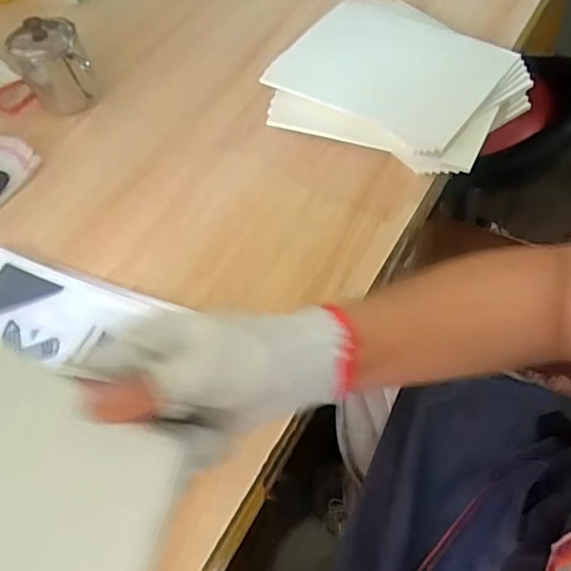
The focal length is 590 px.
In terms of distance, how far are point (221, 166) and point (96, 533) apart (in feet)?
1.479

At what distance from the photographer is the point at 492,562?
0.420 metres

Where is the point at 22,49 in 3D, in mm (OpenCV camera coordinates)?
(-325, -297, 790)

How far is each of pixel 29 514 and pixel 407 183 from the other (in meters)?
0.563

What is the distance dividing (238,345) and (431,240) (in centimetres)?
72.8

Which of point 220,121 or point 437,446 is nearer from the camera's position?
point 437,446

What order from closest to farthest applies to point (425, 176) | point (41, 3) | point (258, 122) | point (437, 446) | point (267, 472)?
point (267, 472)
point (437, 446)
point (425, 176)
point (258, 122)
point (41, 3)

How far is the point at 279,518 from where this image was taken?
1178 millimetres

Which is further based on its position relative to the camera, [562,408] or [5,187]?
[5,187]

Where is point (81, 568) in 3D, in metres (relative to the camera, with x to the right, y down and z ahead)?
(-0.217, 0.307, 0.660)

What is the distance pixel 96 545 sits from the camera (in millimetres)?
671

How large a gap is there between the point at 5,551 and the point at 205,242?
38.3 centimetres

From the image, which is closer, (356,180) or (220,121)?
(356,180)

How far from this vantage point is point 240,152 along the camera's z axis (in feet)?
2.469

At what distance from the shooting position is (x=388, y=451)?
0.631 meters

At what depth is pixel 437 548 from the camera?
53.5 centimetres

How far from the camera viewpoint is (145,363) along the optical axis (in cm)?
27.8

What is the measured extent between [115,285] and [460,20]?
2.545 ft

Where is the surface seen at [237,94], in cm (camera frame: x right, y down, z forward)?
(-5.9, -25.2, 79.7)

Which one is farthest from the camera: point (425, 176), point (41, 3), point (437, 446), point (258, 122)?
point (41, 3)

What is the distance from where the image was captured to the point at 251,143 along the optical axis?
749 millimetres

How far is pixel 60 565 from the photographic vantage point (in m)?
0.655

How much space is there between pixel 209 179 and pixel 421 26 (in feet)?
1.081
